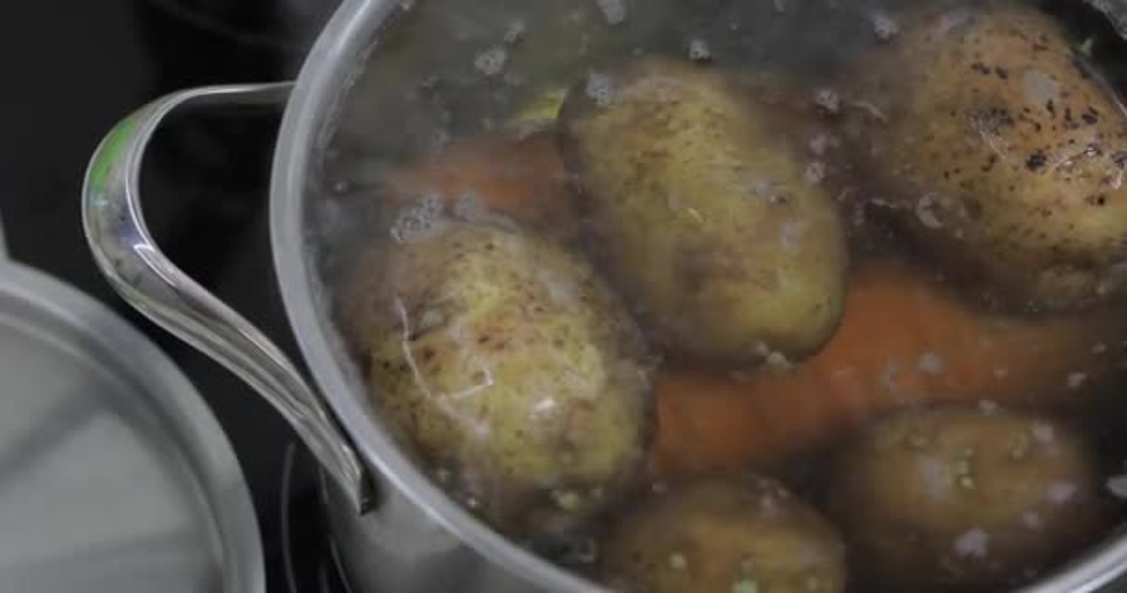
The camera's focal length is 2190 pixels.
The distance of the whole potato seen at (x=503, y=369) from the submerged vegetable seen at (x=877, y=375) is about 98 millimetres.
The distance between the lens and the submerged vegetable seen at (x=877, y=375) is 553 millimetres.
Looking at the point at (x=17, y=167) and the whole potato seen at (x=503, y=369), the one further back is the point at (x=17, y=167).
